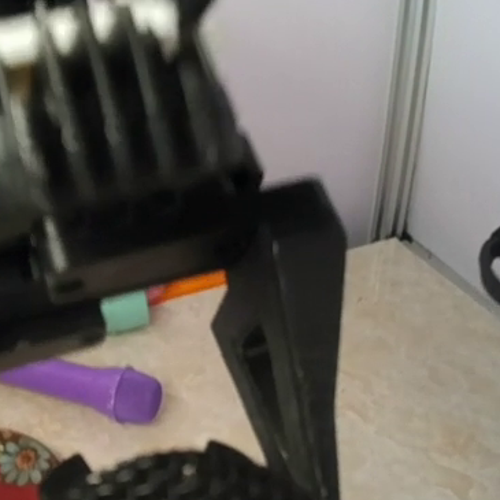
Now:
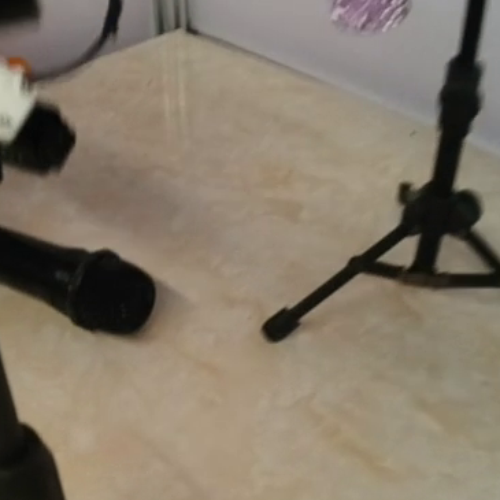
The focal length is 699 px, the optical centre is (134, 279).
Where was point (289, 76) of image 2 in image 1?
[490, 320]
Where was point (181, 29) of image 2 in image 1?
[397, 237]
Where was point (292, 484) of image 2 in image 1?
out of view
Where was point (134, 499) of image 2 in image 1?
out of view
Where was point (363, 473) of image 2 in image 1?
out of view
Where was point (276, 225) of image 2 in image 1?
[445, 499]
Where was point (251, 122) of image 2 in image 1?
[445, 372]
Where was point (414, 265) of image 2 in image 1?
out of view
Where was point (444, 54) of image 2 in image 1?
out of view
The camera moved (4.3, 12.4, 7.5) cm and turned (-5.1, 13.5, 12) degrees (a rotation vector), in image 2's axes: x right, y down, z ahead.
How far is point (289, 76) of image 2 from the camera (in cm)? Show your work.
Match in image 1: (490, 320)
Lens distortion: too large to triangulate
Depth by eye ≈ 68.5 cm
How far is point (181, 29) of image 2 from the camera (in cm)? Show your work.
Match in image 1: (397, 237)
Lens distortion: too large to triangulate
Depth by eye ≈ 82.9 cm
